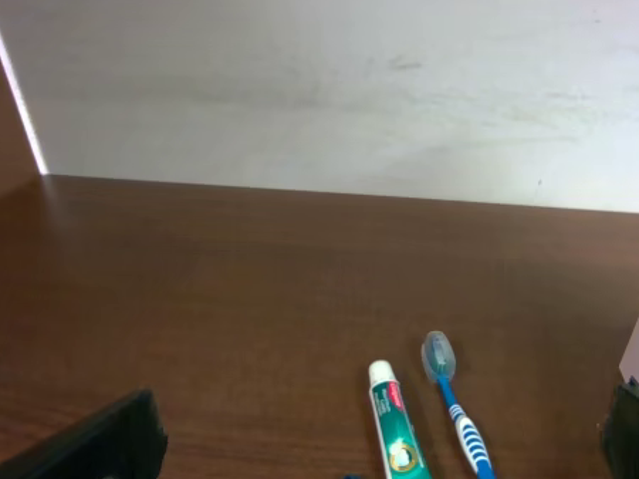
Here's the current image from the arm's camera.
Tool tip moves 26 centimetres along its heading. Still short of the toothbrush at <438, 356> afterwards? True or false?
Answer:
False.
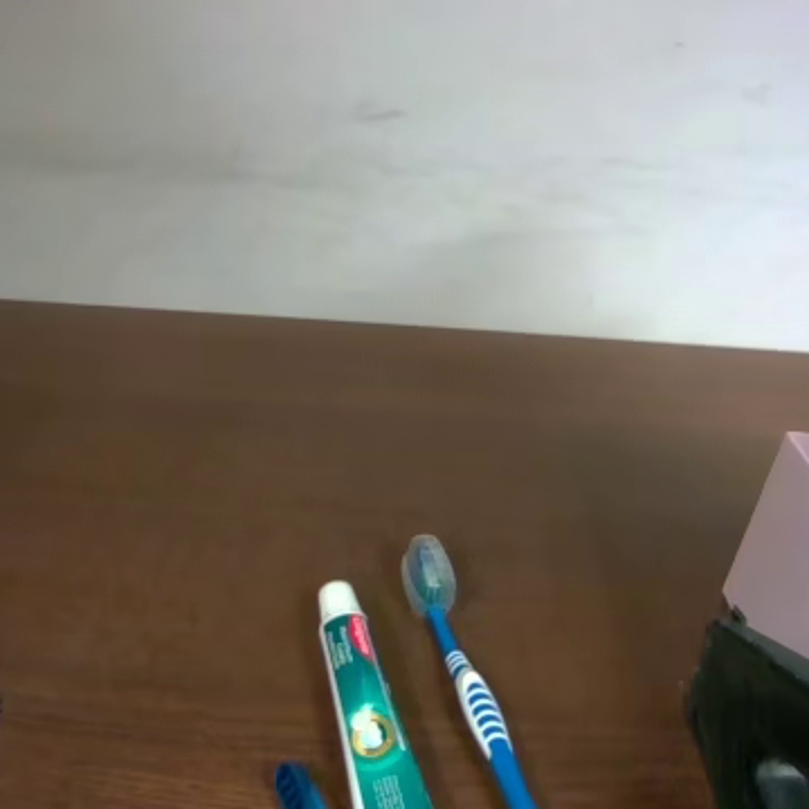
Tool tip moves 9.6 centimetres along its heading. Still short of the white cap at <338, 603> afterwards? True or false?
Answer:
True.
